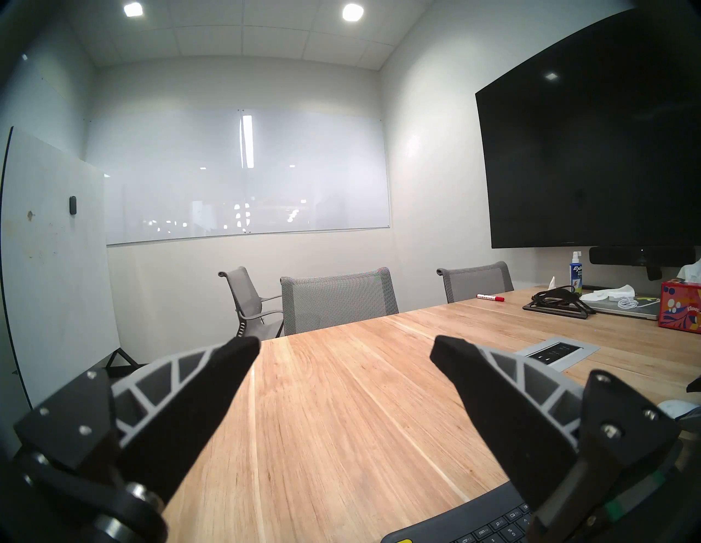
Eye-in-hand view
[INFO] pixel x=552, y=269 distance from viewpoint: 1.31 m
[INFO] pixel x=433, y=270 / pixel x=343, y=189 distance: 1.24 m
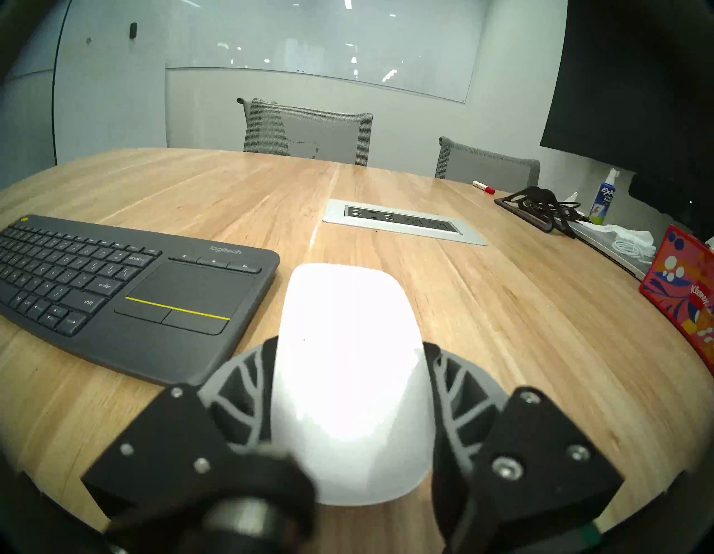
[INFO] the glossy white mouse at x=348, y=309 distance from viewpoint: 0.11 m
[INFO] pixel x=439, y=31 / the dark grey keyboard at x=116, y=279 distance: 2.89 m
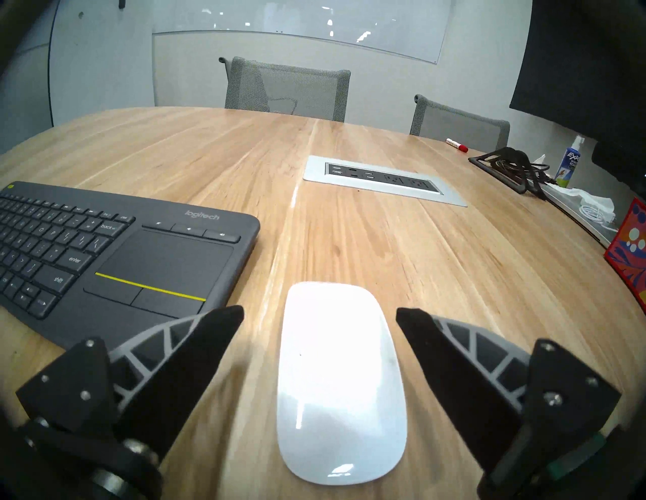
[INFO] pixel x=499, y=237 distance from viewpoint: 0.28 m
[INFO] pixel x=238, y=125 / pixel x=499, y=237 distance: 0.59 m
